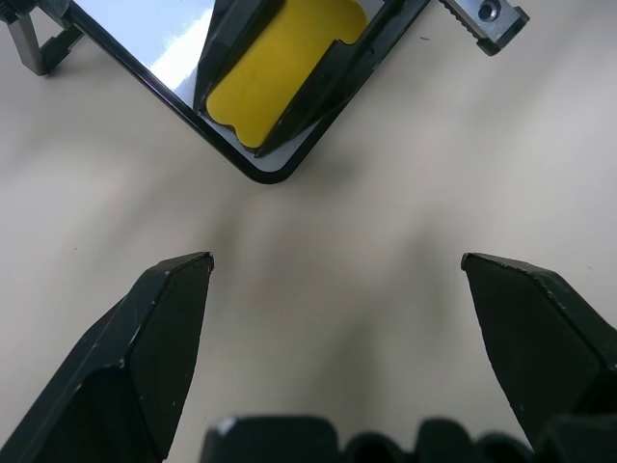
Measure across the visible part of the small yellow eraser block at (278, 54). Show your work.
Actual span ≈ 1.9 cm
Edges: (259, 37), (306, 79)
Apparent span = √((306 - 259)² + (79 - 37)²) = 63 px
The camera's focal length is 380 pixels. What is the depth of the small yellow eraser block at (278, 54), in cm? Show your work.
Distance from the camera = focal length × actual span / apparent span = 380 × 1.9 / 63 = 11.5 cm
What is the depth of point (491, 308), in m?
0.09
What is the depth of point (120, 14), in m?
0.12
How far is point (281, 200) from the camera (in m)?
0.15
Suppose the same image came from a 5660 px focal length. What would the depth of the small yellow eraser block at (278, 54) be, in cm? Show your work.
Distance from the camera = focal length × actual span / apparent span = 5660 × 1.9 / 63 = 170.7 cm
